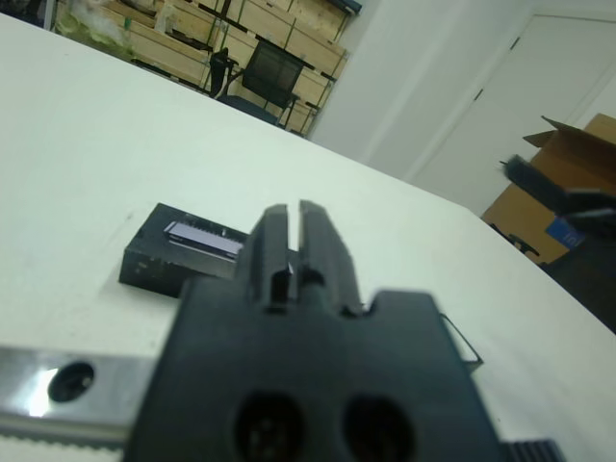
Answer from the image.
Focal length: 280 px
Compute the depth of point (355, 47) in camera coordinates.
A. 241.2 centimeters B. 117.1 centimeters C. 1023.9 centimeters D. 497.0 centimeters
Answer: A
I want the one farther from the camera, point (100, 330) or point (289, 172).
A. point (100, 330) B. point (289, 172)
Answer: B
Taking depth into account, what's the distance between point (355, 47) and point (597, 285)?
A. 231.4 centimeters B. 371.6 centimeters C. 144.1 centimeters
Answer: A
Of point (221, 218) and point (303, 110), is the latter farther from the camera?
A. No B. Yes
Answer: B
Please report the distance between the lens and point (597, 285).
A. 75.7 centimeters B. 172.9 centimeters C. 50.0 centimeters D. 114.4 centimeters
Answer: D
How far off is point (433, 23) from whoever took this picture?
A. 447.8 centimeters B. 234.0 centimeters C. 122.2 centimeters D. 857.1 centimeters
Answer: B
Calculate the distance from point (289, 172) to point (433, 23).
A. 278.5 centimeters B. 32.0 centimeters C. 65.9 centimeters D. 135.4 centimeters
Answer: A
